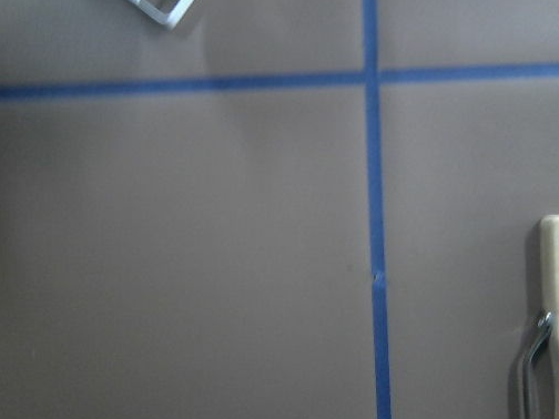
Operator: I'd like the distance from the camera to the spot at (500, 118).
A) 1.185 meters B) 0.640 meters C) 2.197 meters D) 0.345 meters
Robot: D
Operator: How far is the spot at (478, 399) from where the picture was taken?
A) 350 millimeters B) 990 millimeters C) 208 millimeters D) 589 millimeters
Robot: A
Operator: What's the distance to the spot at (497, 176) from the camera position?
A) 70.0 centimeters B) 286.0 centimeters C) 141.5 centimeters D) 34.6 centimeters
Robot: D
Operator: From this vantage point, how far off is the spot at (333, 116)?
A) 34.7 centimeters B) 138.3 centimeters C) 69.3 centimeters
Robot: A
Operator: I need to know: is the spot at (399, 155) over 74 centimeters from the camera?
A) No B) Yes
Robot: A
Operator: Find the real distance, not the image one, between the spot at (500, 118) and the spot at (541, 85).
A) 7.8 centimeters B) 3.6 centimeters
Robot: B
